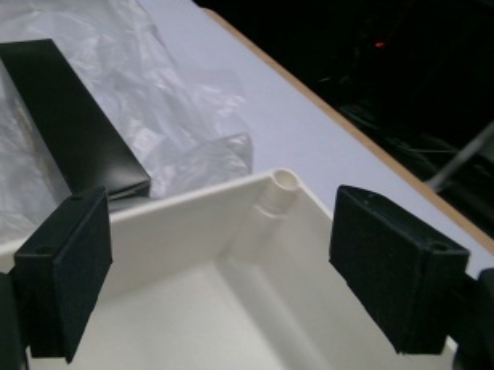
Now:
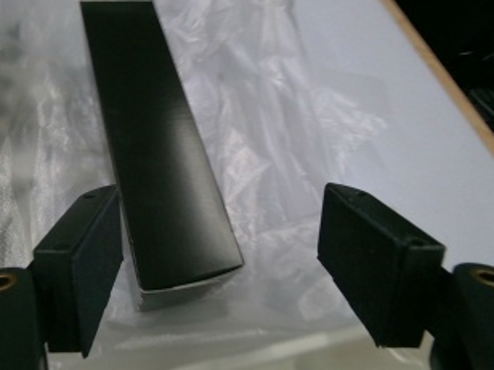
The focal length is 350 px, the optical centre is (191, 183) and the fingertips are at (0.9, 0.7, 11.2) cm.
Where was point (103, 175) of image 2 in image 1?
[35, 167]
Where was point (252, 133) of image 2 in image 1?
[148, 120]
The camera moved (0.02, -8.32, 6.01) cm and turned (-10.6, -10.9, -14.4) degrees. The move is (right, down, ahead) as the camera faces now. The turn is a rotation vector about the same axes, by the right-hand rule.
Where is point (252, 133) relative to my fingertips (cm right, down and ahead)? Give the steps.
In image 1: (148, 120)
Lens distortion: small
Corrected for the turn = (148, 120) rotated by (10.6, 10.9, 14.4) degrees = (240, 50)
Shift in y = 50 - 133 = -83 px
Pixels from centre = 50 - 183 = -133 px
Depth = (focal length * move down - pixels from centre * move ahead) / shift = (350 * (-8.32) - (-133) * 6.01) / (-83) = (-2912 - (-799.33)) / (-83) = -2112.67 / (-83) = 25.5 cm
Right of the camera = (x - centre x) * depth / focal length = (252 - 191) * 25.5 / 350 = 4.4 cm
Down from the camera = (y - centre y) * depth / focal length = (133 - 183) * 25.5 / 350 = -3.6 cm
From the fingertips = (right, down, depth) - fingertips = (4.4, -3.6, 25.5) - (0.9, 0.7, 11.2) = (3.5, -4.3, 14.3) cm
Would closing now pinch that exact spot? no
